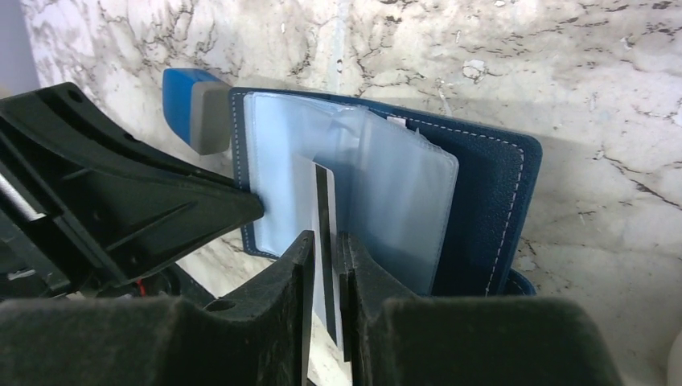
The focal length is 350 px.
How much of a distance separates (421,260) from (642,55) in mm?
89

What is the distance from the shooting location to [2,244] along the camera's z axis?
162 mm

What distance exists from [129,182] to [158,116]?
129mm

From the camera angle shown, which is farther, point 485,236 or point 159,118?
point 159,118

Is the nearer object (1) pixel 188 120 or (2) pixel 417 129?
(2) pixel 417 129

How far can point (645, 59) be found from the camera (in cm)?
9.4

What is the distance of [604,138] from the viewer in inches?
4.12

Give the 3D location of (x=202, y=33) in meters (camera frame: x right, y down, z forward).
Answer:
(-0.088, -0.100, 0.214)

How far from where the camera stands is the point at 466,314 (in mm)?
33

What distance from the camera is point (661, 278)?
0.105m

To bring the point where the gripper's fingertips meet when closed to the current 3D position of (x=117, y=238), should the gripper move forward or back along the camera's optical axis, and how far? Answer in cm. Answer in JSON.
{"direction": "forward", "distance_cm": 2.6}

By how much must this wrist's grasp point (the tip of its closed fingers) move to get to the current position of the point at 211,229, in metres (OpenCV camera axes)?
(-0.067, 0.001, 0.045)

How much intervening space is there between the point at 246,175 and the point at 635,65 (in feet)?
0.557

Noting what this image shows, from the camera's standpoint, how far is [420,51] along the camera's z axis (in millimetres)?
133

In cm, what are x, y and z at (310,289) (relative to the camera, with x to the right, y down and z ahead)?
(-1.1, 3.1, 11.6)

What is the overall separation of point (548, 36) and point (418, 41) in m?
0.044

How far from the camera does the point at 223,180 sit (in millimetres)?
200

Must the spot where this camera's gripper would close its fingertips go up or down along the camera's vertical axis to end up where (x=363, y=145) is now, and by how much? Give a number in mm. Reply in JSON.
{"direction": "up", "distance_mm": 38}

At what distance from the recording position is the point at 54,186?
15.5 cm

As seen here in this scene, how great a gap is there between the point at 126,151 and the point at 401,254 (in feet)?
0.498

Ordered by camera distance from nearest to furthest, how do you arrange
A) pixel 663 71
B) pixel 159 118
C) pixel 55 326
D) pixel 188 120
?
pixel 55 326
pixel 663 71
pixel 188 120
pixel 159 118

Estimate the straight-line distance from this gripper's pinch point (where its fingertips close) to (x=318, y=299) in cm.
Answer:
3.1

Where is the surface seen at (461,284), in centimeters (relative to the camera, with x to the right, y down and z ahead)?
(4.4, 3.3, 12.9)

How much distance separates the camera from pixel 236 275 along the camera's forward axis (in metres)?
0.268

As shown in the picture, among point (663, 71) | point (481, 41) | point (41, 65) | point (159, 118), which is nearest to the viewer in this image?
point (663, 71)
